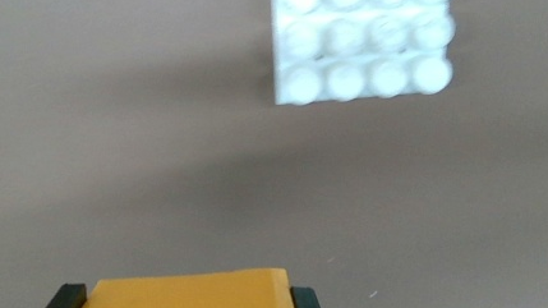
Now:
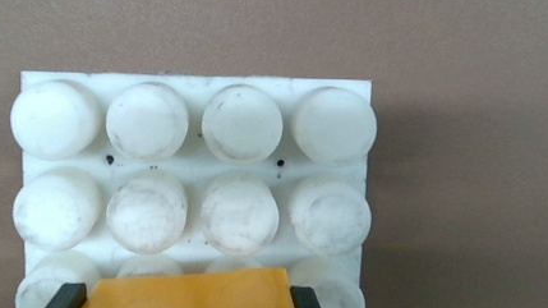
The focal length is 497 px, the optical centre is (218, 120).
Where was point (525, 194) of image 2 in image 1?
out of view
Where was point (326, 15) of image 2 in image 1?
out of view
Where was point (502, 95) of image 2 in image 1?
out of view
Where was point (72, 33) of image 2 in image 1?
out of view
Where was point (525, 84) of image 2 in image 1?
out of view
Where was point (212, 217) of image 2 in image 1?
out of view
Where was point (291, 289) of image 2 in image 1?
on the gripper
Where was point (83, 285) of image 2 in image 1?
on the gripper
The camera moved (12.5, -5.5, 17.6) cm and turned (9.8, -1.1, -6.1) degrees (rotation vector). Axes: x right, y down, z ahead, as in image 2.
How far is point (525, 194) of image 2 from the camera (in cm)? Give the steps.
Same point in image 1: out of view, so can't triangulate
Estimated depth ~ 19.5 cm
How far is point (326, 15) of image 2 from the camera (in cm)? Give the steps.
Same point in image 1: out of view, so can't triangulate
Estimated depth ~ 18.6 cm
